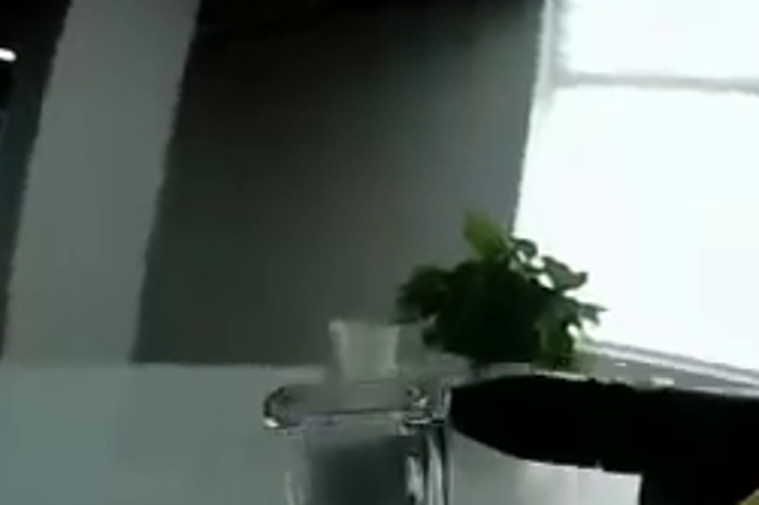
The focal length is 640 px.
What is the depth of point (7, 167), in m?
2.539
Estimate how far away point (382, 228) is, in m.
2.917
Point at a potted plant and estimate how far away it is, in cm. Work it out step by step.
Pixel: (500, 306)
Endpoints: (429, 267), (575, 345)
Size in the image = √((575 - 429)² + (345 - 267)²) = 166 px
Actual size ≈ 28.7 cm
Depth = focal length × actual size / size in the image = 640 × 28.7 / 166 = 110.7 cm
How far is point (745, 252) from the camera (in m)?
2.099
